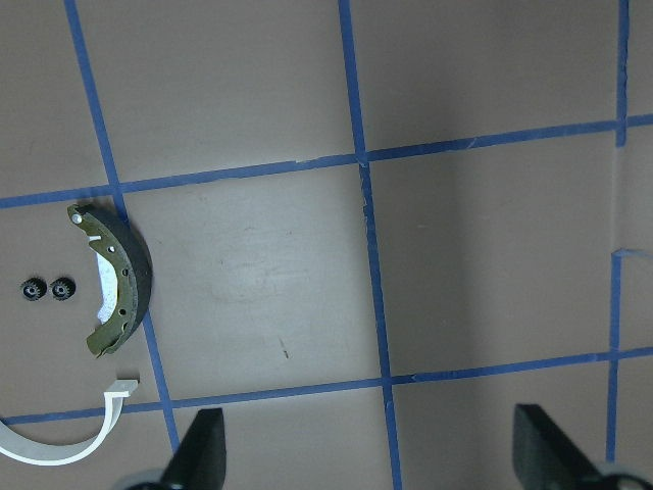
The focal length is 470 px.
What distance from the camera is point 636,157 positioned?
445 mm

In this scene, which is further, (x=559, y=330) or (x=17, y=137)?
(x=559, y=330)

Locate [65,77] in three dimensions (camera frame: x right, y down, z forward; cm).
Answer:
(-24.1, -15.5, 43.2)

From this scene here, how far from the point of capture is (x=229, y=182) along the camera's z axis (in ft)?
1.491

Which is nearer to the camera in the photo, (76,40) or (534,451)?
(534,451)

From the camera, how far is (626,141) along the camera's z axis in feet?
1.448

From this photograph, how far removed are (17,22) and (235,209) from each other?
0.252 meters

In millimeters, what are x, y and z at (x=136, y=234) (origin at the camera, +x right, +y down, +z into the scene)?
(-191, -13, 469)

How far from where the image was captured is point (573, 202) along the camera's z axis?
1.497 ft

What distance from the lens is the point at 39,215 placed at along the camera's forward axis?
1.526ft

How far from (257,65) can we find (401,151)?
6.02 inches

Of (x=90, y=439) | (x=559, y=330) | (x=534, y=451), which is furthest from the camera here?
(x=90, y=439)

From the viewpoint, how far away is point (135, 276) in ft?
1.475

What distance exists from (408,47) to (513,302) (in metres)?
0.269

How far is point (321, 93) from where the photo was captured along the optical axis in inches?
17.04

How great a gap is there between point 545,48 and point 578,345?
0.974ft

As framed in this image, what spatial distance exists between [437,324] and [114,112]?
1.232 feet

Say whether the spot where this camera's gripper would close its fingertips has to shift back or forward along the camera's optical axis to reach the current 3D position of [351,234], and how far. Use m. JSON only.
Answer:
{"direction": "forward", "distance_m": 0.306}

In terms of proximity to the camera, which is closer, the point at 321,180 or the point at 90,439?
the point at 321,180

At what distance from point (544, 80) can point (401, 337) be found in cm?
28.1

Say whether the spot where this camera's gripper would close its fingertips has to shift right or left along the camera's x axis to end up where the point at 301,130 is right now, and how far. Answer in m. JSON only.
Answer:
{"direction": "left", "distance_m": 0.038}

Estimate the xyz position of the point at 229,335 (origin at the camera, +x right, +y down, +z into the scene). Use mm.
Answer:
(-105, 92, 495)

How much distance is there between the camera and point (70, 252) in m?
0.474

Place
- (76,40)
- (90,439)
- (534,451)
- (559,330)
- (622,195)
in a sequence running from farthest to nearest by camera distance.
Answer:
(90,439)
(559,330)
(622,195)
(76,40)
(534,451)

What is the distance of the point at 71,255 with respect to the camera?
47.5 centimetres

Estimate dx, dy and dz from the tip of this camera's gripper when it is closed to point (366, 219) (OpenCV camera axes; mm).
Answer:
(24, -84, 302)

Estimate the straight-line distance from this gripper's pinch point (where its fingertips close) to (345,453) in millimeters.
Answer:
408
